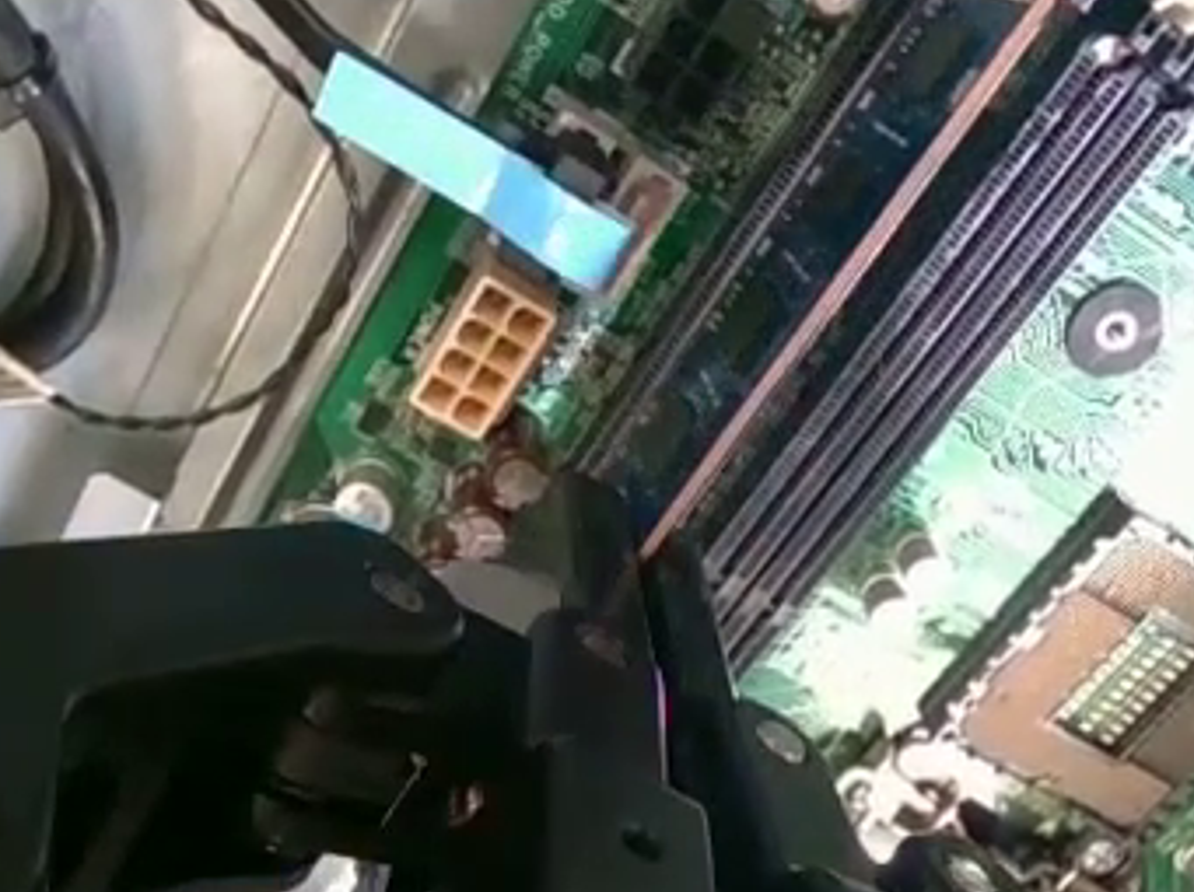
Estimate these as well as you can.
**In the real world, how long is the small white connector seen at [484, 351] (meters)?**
Best guess, 0.020 m.

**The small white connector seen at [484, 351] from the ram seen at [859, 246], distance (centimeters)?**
4.4 cm or so.

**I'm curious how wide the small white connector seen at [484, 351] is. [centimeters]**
Around 1.2 cm, I'd say.

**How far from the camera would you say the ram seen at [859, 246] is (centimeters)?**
Approximately 15.7 cm.

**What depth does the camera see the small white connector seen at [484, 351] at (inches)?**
6.3 in.

